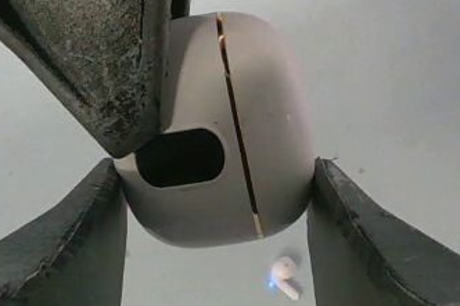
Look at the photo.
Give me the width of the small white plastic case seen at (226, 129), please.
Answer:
36 millimetres wide.
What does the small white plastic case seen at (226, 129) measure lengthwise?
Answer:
Maybe 51 millimetres.
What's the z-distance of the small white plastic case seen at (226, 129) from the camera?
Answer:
Approximately 122 millimetres.
